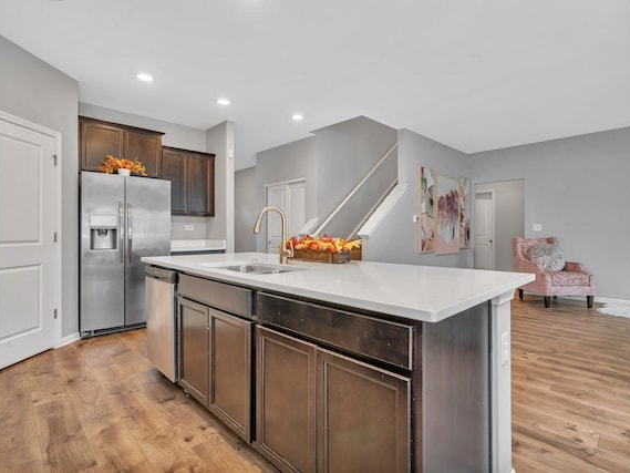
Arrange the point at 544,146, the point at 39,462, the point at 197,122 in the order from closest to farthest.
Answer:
the point at 39,462
the point at 197,122
the point at 544,146

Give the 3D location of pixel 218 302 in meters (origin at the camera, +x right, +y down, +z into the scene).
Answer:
(-0.53, 0.36, 1.87)

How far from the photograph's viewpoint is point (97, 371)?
272cm

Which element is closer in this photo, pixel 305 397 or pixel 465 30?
pixel 305 397

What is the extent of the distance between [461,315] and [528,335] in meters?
3.15

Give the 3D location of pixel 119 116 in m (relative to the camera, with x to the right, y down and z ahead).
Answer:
(-2.54, -1.55, 4.42)

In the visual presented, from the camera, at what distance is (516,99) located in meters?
3.94

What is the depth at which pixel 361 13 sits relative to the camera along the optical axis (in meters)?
2.44

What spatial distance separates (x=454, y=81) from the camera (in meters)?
3.50

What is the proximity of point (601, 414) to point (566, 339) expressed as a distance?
5.40ft

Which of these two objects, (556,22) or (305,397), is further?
(556,22)

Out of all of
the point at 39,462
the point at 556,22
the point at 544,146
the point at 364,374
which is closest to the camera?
the point at 364,374

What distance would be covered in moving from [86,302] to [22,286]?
0.68 meters

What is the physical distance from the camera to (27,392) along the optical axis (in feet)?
7.79

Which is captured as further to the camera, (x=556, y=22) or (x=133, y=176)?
(x=133, y=176)

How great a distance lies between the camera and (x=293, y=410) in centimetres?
142

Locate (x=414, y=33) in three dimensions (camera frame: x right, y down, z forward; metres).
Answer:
(0.78, -1.59, 2.67)

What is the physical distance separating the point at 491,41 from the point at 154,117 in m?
4.13

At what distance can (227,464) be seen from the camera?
1.63 metres

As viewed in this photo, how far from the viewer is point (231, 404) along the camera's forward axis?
5.86 ft

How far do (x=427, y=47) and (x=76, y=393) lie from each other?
375 cm

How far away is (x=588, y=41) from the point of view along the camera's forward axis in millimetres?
2763

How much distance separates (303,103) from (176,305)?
9.58 ft
